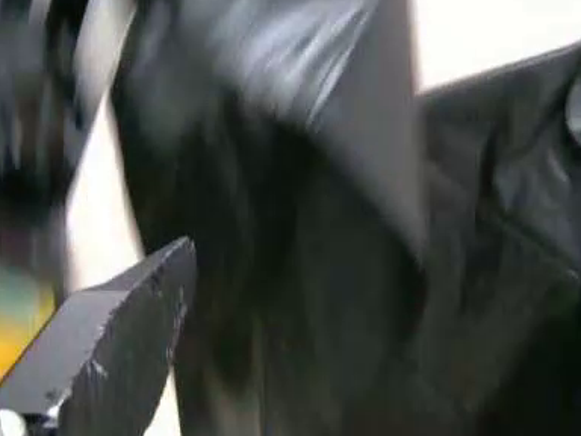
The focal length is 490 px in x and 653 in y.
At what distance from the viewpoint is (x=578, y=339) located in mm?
312

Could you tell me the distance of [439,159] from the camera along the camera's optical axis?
0.372 meters

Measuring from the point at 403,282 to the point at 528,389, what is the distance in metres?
0.109

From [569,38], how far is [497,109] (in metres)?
0.084

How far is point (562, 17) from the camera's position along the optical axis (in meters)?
0.377

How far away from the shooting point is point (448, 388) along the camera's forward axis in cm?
36.4

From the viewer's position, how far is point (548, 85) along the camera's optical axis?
343mm

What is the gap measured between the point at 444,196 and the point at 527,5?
14.7 centimetres

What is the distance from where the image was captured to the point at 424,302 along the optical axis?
374 mm

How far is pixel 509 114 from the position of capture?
0.351 metres

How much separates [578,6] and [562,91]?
7.3cm

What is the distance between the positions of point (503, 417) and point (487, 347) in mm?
39

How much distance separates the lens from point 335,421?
1.368 feet

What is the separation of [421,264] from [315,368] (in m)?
0.115

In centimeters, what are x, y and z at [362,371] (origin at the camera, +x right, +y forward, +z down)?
(6.0, 40.0, 9.5)

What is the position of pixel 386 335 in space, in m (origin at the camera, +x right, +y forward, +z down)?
(0.077, 0.388, 0.071)

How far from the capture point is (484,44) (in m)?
0.415

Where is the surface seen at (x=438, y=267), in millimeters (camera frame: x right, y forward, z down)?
(114, 369, 28)
